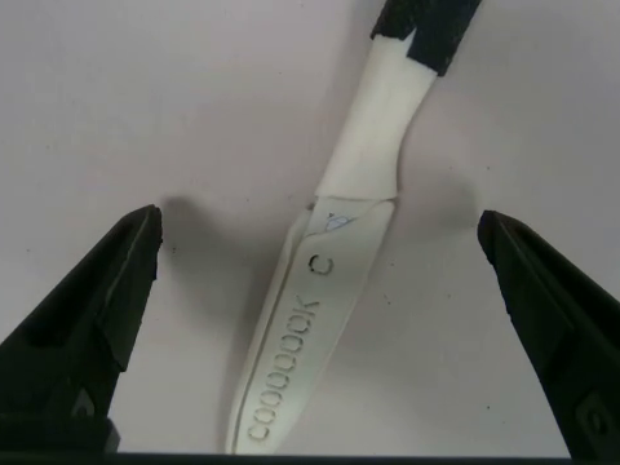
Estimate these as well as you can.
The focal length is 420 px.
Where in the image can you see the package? I can't tell, because I don't see any package.
how far apart the knife at (336, 277) and the spot at (280, 56)
Give it in centimeters. The actual distance between the knife at (336, 277) and the spot at (280, 56) is close to 7.3 cm.
